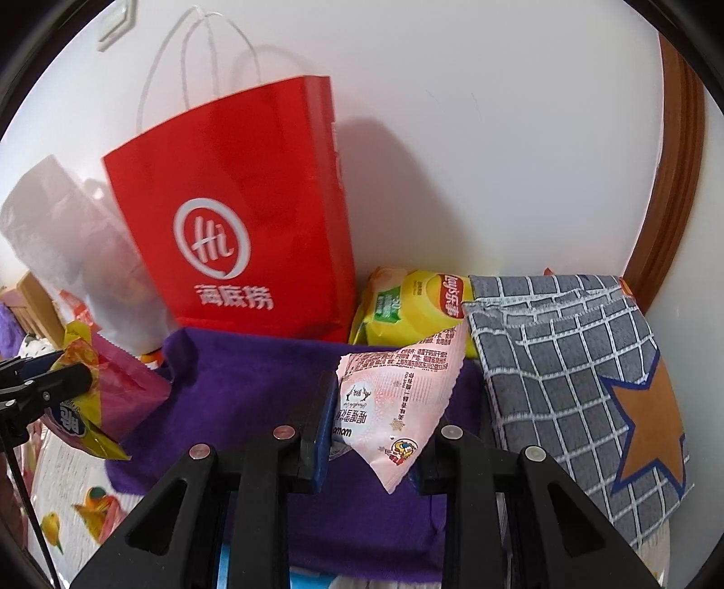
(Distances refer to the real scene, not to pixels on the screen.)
The spot at 566,406 and the spot at 248,222 are 12.9 inches apart.
The scene depth at the spot at 469,401 is 9.1 inches.
Of the spot at 248,222 and the spot at 559,373, nearest the camera position is the spot at 248,222.
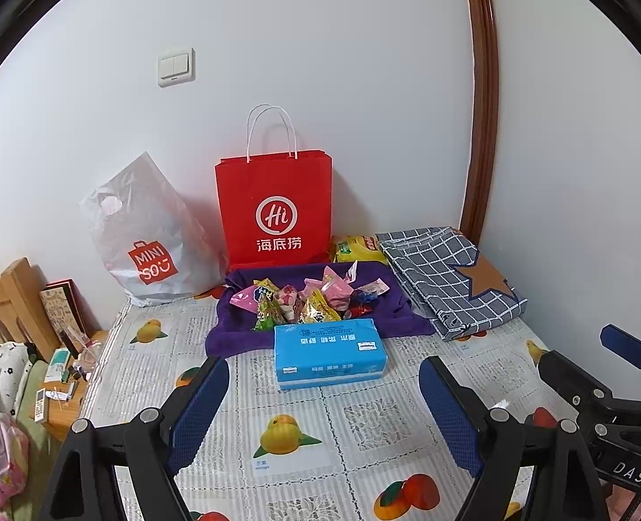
The spot at 378,373 and the spot at 111,183 are 20.9 inches apart.
The scene depth at the spot at 215,342 is 15.9 inches.
Of the spot at 214,79 and the spot at 465,148, nearest the camera position is the spot at 214,79.
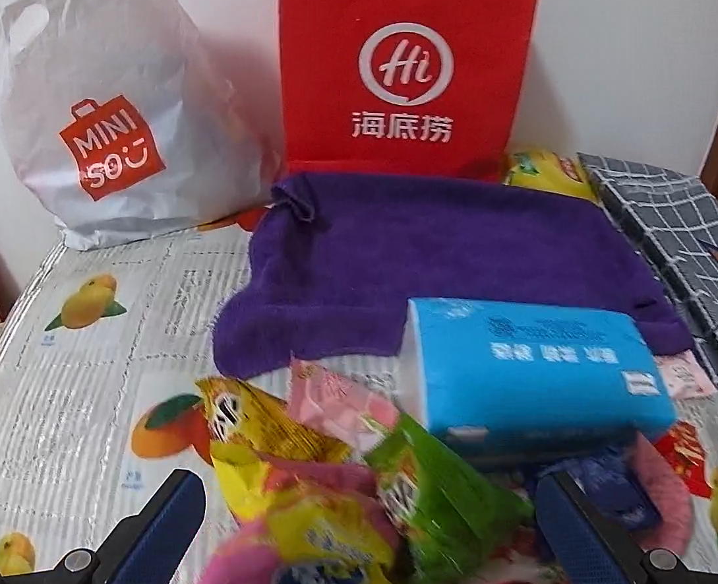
The spot at 275,402 and the spot at 303,552 are 3.4 inches apart.
The scene depth at the spot at 434,369 is 7.4 inches.
Of the spot at 275,402 and the spot at 650,202, nearest the camera position is the spot at 275,402.
